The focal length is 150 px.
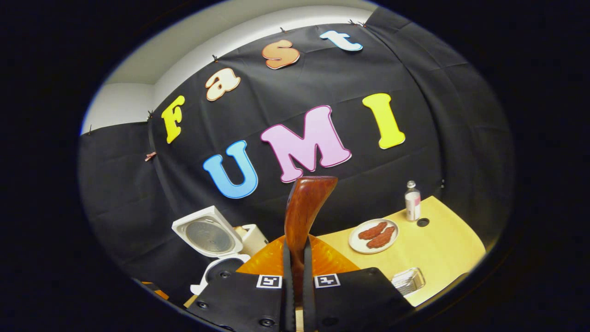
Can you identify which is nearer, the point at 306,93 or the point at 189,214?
the point at 306,93

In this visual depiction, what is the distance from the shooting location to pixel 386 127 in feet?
1.895

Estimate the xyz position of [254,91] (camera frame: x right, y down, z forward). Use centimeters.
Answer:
(-20.9, -45.1, 63.9)

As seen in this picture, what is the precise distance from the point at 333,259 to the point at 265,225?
2.522ft

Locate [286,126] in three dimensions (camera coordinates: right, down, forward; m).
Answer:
(-0.041, -0.224, 0.653)

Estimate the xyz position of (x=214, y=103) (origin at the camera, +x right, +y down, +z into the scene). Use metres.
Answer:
(-0.472, -0.431, 0.680)

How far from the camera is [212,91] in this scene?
0.670 metres

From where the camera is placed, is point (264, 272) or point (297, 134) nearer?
point (264, 272)

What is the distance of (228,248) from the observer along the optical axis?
0.429 metres

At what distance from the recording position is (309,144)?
2.147 feet

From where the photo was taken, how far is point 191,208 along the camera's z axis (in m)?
0.742

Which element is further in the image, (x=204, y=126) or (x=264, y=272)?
(x=204, y=126)

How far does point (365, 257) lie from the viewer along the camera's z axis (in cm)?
38.9

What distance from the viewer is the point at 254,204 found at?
0.756m

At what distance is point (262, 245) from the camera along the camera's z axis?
2.148 ft

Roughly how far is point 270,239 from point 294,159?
55.5 cm

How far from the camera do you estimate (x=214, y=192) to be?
75.0 centimetres

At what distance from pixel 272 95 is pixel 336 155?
455mm

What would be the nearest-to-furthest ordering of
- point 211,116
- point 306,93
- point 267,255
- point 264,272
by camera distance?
point 264,272, point 267,255, point 306,93, point 211,116

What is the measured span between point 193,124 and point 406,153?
47.51 inches

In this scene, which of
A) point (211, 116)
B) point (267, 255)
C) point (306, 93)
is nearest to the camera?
point (267, 255)

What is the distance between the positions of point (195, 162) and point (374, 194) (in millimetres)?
1003

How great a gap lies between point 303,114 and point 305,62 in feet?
1.190
